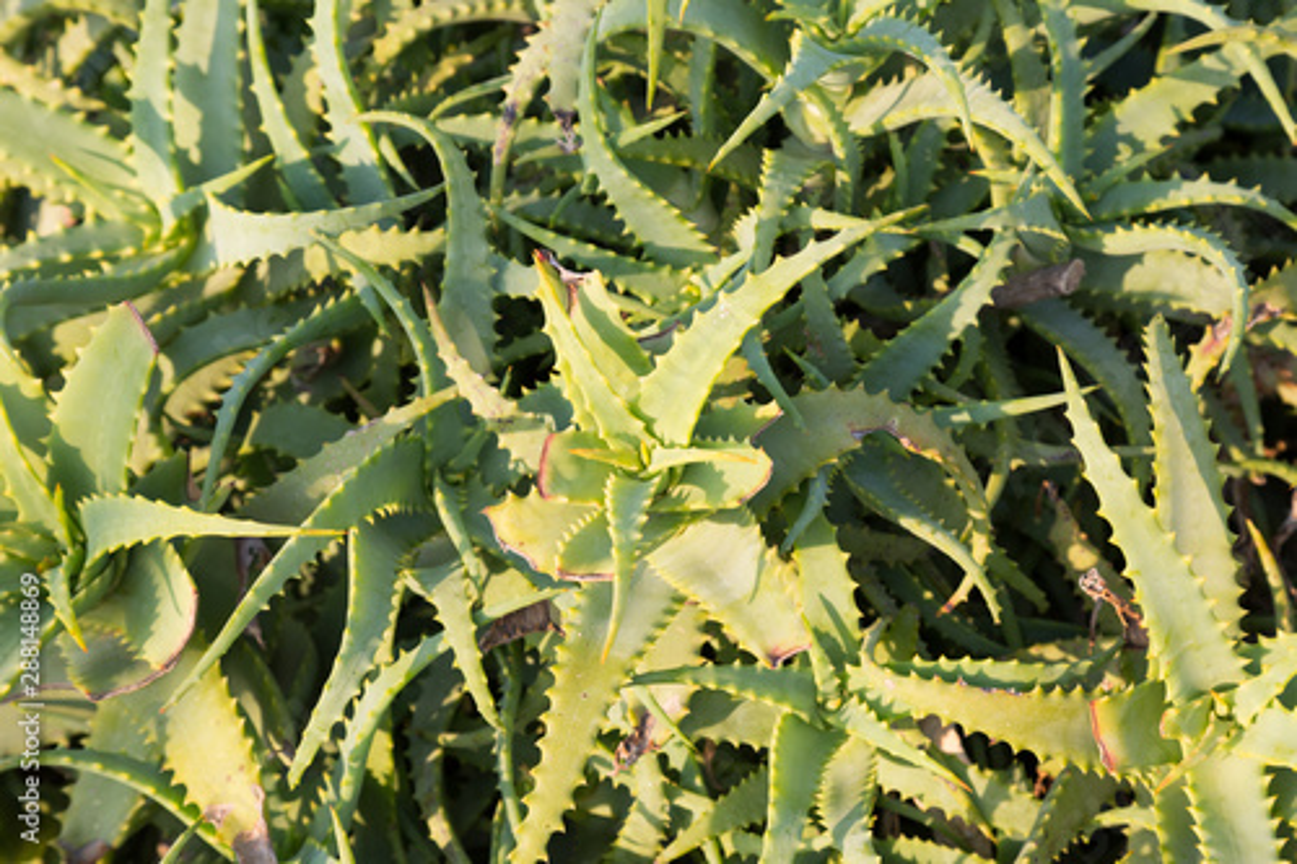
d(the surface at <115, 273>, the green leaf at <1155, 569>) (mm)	706
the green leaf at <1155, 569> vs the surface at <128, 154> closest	green leaf at <1155, 569>
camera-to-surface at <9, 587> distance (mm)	1077
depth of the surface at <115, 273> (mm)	1179
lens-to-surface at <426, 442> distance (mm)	1126
